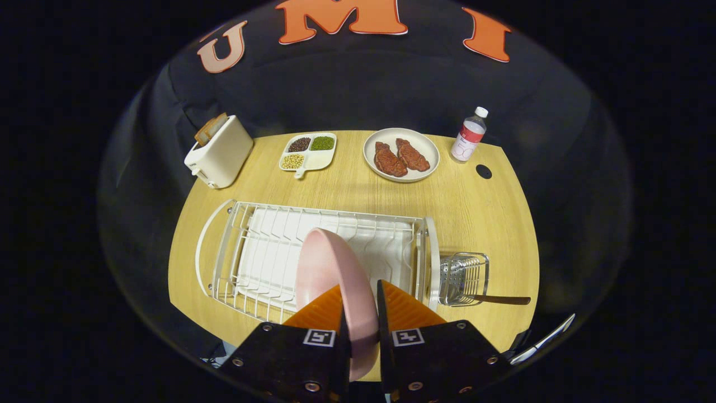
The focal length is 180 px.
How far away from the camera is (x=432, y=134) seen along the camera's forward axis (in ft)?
1.752

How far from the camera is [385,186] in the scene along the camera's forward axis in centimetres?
40.6

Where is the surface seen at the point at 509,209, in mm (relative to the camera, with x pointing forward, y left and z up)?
(353, -369, -2)

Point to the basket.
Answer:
(464,277)

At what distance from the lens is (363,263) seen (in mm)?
327

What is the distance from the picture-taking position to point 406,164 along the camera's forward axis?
0.415m

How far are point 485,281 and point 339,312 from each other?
238 millimetres

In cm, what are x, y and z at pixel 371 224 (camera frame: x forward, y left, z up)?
(35.6, -1.8, -3.6)

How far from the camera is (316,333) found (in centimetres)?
6.6

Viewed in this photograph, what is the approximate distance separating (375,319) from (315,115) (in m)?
0.650

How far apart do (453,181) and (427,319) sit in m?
0.397

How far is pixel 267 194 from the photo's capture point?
16.51 inches

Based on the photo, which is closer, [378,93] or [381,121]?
[378,93]

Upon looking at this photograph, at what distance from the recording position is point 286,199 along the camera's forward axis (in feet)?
1.336

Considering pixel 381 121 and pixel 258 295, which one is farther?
pixel 381 121

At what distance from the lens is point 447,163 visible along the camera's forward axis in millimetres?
428

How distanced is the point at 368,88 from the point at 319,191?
0.370m

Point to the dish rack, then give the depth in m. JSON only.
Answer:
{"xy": [246, 252], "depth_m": 0.342}

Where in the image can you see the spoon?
[500, 299]

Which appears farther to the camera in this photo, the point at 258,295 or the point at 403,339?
the point at 258,295

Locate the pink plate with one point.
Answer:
[330, 263]
